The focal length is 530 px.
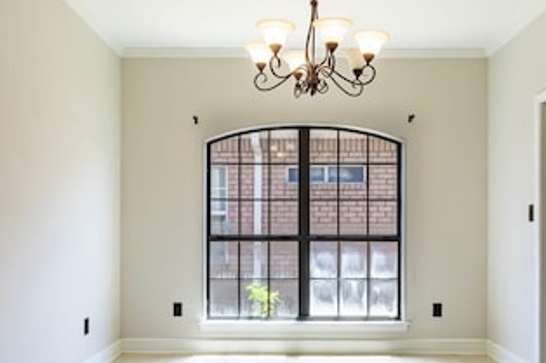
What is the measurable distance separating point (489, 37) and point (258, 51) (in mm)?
2112

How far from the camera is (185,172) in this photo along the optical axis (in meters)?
4.41

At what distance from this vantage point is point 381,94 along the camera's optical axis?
4443 mm

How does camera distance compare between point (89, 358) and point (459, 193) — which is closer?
point (89, 358)

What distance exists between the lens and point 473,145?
4.38m

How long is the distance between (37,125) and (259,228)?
202cm

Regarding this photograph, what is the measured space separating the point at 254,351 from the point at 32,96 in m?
2.55

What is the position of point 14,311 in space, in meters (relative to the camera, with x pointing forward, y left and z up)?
(2.69, 1.30, -0.67)

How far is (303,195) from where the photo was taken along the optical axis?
4.50 metres

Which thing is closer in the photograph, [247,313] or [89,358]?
[89,358]

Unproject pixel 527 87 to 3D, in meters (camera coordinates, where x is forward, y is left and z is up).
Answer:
(3.66, -1.75, 0.64)

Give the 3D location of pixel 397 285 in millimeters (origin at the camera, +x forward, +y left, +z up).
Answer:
(4395, -1050, -888)

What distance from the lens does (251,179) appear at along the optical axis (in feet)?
14.9

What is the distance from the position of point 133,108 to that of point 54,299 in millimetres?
1854

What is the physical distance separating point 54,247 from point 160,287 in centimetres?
134

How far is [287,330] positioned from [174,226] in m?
1.27

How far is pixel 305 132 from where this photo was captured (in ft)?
14.8

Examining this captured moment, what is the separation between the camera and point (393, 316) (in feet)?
14.3

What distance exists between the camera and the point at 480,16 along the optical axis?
371 cm

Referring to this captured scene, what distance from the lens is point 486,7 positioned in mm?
3565
